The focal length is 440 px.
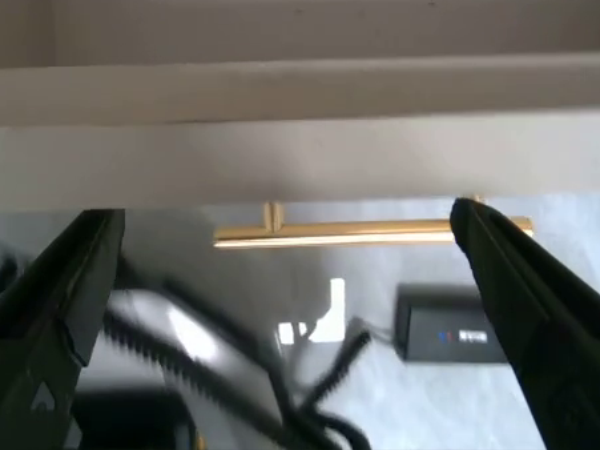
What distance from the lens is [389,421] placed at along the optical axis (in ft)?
2.625

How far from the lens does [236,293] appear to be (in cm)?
68.4

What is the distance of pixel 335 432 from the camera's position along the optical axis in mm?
563

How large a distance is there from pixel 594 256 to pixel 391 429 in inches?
18.42

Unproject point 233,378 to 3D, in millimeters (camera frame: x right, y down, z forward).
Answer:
(-70, 160, 447)

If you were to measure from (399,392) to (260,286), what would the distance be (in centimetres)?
32.0

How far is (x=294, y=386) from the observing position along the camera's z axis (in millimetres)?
755

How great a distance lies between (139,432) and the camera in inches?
18.04

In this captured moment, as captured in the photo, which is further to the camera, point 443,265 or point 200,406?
point 443,265

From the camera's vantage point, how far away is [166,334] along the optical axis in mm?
425

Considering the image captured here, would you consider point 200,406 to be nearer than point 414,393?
Yes

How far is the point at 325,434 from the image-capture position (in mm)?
514

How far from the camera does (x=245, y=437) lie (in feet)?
1.515

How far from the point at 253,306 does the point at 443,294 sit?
12.09 inches

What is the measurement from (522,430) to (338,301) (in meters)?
0.447

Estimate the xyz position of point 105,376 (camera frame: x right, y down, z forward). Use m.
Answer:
(-0.198, 0.154, 0.422)

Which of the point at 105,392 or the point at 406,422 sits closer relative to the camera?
the point at 105,392

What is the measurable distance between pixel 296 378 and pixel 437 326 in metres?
0.251

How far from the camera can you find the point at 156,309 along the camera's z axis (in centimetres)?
42.7

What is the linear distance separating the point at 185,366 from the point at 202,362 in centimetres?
1.8

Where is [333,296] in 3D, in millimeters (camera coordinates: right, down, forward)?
(51, 114, 705)
